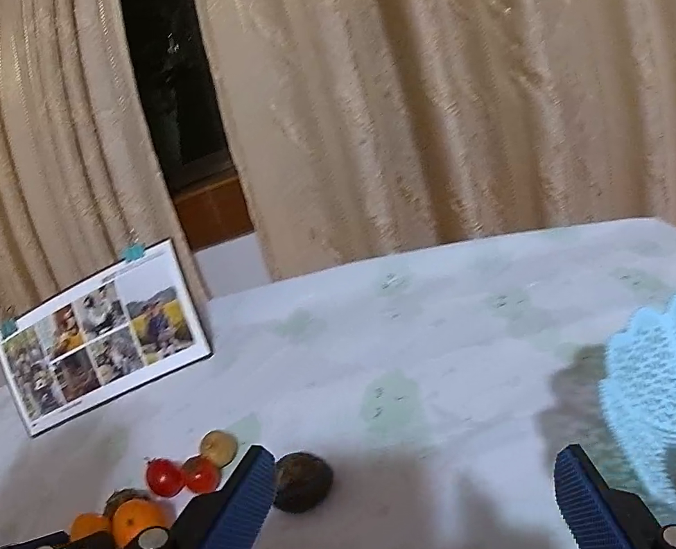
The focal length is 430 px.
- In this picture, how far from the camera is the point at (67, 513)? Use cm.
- 27.3 cm
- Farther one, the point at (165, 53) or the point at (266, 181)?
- The point at (165, 53)
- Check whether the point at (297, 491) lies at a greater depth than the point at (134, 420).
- No
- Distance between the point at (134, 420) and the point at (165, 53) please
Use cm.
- 175.6 cm
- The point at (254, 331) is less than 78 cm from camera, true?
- Yes
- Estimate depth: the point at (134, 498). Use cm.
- 22.7 cm
